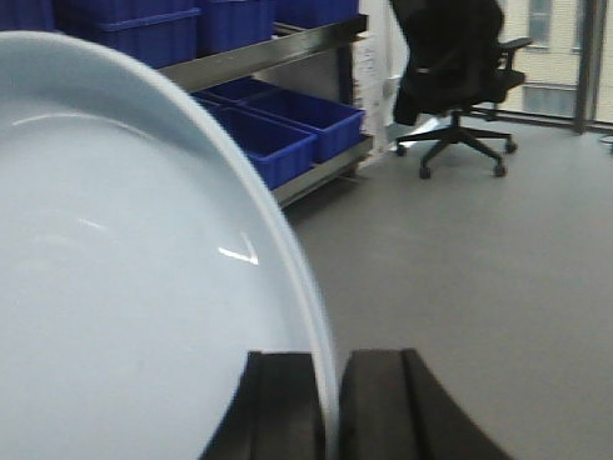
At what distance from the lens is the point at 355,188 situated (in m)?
2.981

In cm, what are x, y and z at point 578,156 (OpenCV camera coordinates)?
(137.8, -37.1, 311.1)

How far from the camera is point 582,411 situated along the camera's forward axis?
1.487 meters

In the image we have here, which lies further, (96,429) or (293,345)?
(96,429)

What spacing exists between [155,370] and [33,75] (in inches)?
4.01

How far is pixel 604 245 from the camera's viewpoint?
87.80 inches

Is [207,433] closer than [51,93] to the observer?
Yes

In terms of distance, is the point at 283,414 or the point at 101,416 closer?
the point at 283,414

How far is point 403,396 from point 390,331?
70.76 inches

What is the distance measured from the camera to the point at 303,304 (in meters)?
0.131

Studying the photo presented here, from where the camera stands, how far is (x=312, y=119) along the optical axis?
2916 millimetres

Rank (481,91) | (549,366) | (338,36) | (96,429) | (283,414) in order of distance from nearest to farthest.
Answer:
(283,414)
(96,429)
(549,366)
(338,36)
(481,91)

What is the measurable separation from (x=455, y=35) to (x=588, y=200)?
0.951m

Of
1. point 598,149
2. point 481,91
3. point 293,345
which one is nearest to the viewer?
point 293,345

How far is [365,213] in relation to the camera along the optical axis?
8.827 ft

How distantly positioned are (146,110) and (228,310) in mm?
63

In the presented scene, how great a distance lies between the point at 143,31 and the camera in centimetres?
179.3

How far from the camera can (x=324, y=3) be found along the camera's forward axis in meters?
2.499

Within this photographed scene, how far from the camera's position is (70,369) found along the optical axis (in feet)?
0.713

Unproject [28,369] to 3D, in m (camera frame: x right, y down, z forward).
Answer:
(-0.094, 0.047, 0.215)

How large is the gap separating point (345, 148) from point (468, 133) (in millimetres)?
751

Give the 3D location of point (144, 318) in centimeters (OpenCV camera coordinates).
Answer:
(-5.5, 3.0, 21.4)

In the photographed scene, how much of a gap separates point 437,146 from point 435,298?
133.4 cm
